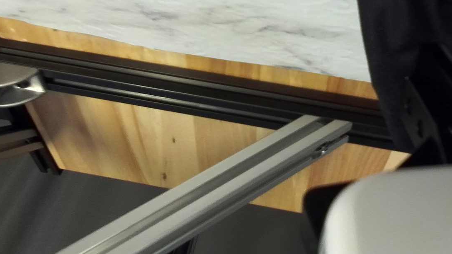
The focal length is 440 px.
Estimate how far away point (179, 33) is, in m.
0.237
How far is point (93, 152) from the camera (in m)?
0.362
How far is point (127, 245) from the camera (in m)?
0.193
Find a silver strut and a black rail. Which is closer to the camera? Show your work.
Silver strut: pixel (193, 213), depth ≈ 20.6 cm
Black rail: pixel (161, 86), depth ≈ 26.0 cm
Depths: 20.6 < 26.0
Answer: silver strut
